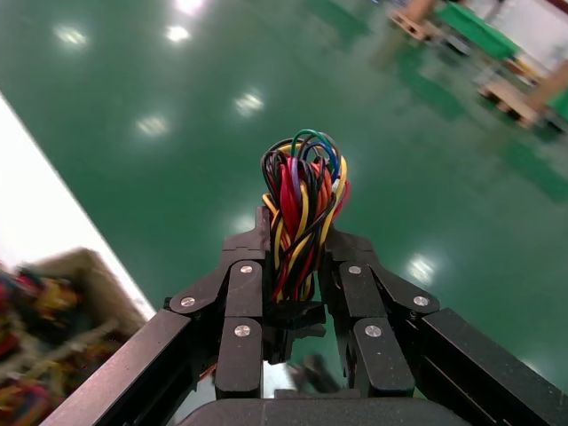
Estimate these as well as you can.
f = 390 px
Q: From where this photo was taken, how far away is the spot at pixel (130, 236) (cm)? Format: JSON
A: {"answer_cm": 161}
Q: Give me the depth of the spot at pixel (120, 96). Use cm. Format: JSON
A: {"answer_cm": 210}
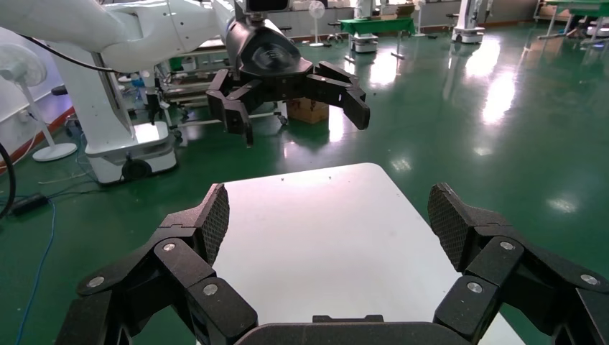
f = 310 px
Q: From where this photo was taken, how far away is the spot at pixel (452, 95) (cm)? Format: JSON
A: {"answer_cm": 348}
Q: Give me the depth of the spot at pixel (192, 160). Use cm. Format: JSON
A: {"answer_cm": 255}
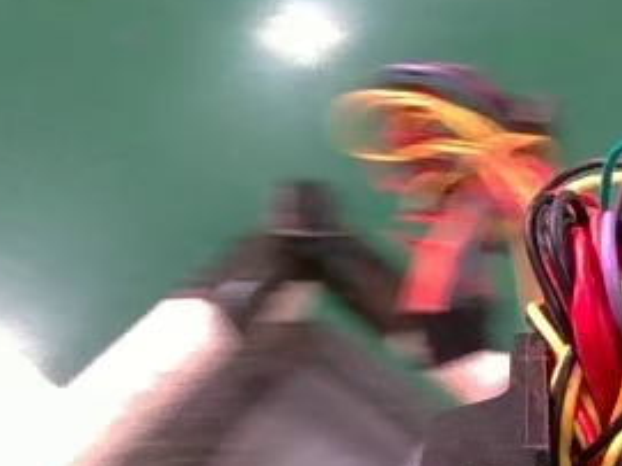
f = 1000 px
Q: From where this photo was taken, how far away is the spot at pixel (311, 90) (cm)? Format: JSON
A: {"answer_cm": 169}
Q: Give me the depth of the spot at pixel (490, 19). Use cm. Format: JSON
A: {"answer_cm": 184}
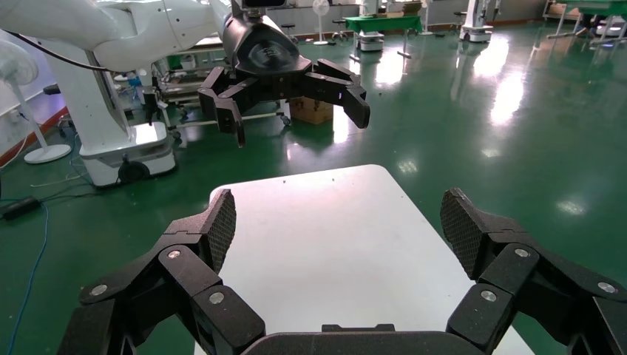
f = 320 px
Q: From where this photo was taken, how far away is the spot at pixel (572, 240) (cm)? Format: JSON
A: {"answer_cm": 172}
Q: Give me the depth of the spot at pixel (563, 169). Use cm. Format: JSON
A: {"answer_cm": 227}
